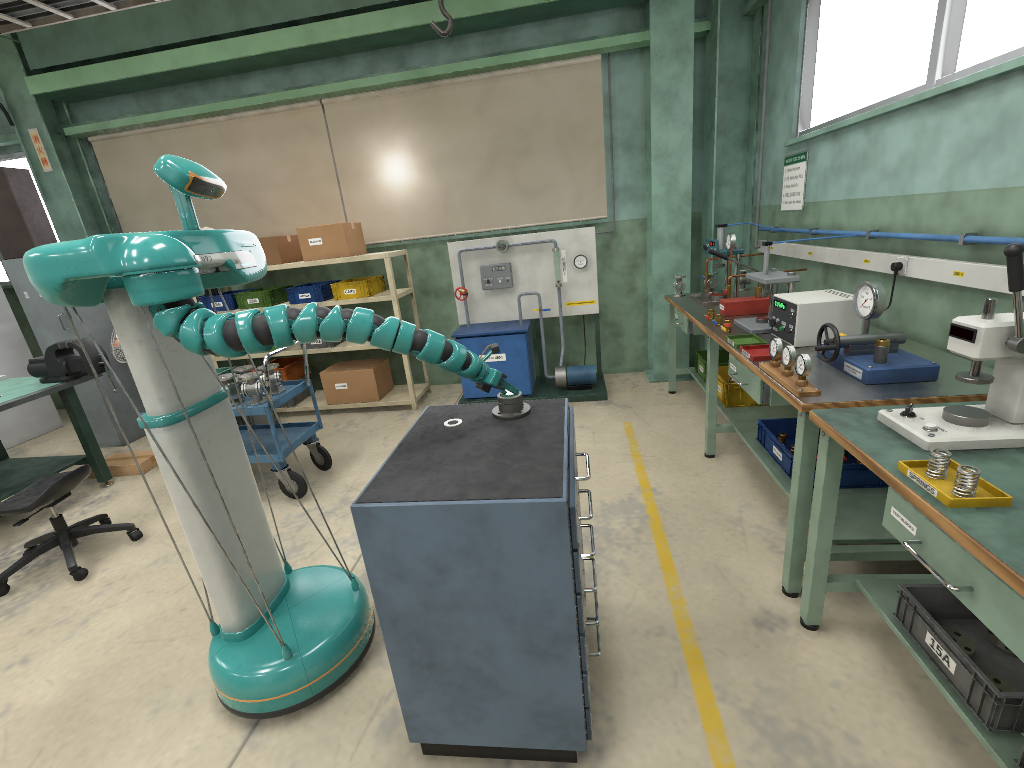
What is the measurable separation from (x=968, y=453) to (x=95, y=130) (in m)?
6.142

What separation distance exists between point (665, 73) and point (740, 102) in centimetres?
62.3

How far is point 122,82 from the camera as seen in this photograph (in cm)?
387.7

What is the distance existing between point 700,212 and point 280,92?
3.626 meters

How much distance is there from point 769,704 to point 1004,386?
3.552 feet

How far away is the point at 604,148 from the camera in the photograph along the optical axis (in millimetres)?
3793

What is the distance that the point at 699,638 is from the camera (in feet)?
5.369

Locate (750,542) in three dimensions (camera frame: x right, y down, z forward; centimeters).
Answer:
(105.6, 70.2, 206.7)

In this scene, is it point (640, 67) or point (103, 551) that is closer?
point (103, 551)

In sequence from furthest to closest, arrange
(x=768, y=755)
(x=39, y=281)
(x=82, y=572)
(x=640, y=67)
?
1. (x=640, y=67)
2. (x=82, y=572)
3. (x=768, y=755)
4. (x=39, y=281)

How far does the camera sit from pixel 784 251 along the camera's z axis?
9.948 feet

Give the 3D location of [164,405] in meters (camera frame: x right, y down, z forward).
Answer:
(-0.998, 0.062, 1.341)

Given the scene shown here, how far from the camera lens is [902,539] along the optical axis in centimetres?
108.7

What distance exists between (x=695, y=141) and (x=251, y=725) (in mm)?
4444

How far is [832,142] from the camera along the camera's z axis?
2467mm

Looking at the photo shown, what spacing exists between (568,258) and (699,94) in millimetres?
1598

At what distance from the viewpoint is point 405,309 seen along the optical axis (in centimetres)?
449.8

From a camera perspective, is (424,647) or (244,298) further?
(244,298)

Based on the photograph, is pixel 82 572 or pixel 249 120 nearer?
pixel 82 572

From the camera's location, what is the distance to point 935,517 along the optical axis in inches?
37.28

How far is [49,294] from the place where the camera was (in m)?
1.086

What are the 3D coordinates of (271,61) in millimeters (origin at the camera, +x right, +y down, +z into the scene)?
(-1953, -2619, 3792)

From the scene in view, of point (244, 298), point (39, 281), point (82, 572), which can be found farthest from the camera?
point (244, 298)
